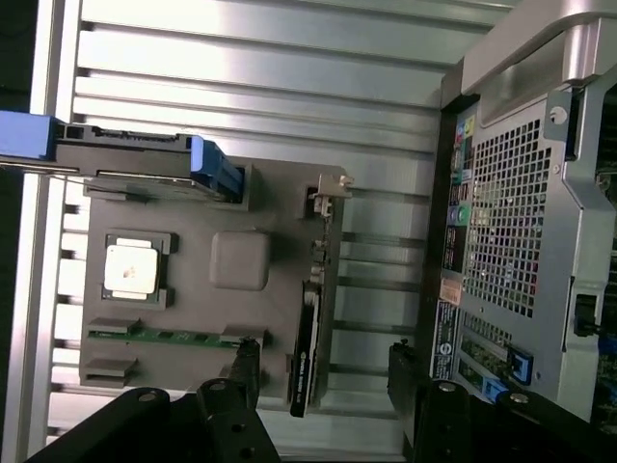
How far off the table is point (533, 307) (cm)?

14.4 cm

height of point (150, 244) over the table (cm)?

2.1 cm

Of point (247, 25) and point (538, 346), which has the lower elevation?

point (247, 25)

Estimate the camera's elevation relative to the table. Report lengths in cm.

33.9 cm

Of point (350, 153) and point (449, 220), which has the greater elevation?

point (449, 220)

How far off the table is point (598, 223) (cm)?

16.9 cm

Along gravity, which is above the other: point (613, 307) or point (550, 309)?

point (550, 309)

